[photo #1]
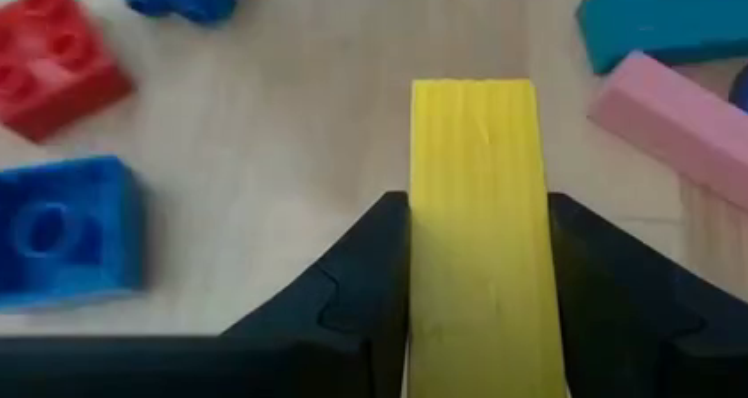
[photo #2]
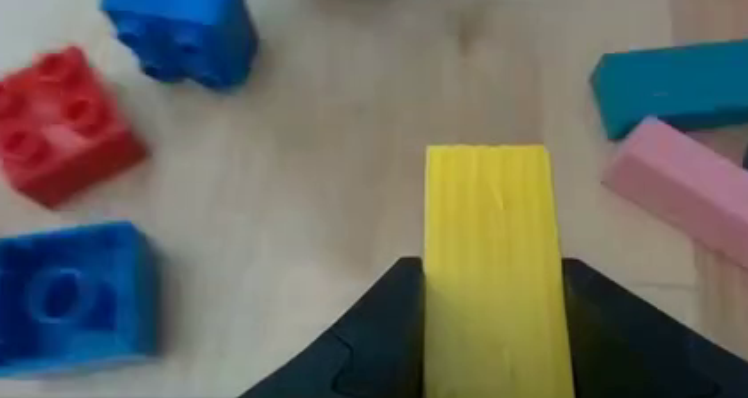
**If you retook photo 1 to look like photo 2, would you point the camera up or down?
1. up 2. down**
1. up

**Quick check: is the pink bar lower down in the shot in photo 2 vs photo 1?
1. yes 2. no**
1. yes

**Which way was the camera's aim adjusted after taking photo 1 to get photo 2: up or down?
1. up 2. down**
1. up

